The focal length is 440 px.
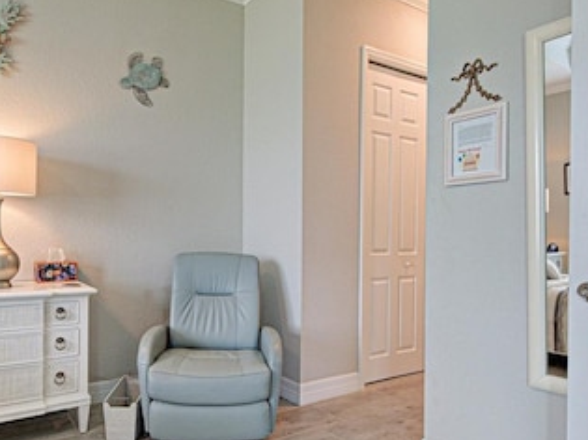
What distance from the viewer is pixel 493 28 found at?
2.01 meters

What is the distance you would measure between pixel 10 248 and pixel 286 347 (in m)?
1.75

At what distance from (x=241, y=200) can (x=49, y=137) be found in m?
1.36

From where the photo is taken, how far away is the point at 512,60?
76.2 inches

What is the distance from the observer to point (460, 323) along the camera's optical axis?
79.0 inches

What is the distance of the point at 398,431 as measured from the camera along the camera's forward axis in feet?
7.91

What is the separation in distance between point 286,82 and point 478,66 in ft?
4.20

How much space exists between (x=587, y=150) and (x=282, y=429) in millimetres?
1838

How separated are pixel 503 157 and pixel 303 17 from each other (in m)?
1.60

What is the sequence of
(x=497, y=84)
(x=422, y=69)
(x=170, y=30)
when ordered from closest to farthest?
(x=497, y=84)
(x=170, y=30)
(x=422, y=69)

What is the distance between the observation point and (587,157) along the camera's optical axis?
1.54 metres

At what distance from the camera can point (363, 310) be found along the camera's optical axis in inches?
121

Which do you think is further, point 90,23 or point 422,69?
point 422,69

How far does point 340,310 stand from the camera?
2992mm

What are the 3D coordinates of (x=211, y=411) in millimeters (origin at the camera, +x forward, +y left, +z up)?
(1957, 398, -907)

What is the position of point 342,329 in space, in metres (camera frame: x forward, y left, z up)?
(3.00, -0.30, -0.75)

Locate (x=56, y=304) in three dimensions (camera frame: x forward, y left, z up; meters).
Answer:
(2.03, 1.20, -0.43)

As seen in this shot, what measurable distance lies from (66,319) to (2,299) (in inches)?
12.4

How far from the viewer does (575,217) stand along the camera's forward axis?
1.55m

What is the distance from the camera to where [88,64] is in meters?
2.63

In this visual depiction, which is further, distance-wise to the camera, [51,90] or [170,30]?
[170,30]

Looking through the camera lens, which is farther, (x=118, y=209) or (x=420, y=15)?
(x=420, y=15)

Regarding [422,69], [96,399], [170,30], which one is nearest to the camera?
[96,399]
